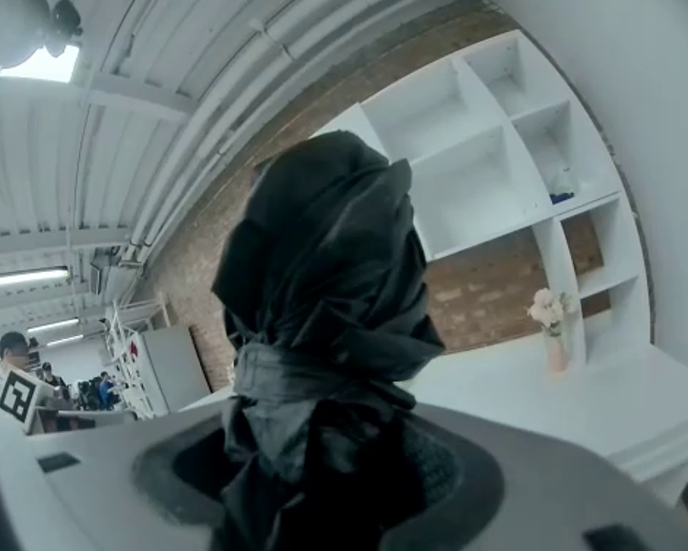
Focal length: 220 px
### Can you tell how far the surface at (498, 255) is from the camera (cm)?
87.0cm.

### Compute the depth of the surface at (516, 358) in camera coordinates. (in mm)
766mm.

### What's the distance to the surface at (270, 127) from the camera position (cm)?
133.9cm.

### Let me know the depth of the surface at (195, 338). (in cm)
204.2cm.

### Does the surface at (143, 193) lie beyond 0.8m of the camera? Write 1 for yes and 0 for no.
1

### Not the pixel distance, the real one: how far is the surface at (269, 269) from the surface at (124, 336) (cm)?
293.6cm.

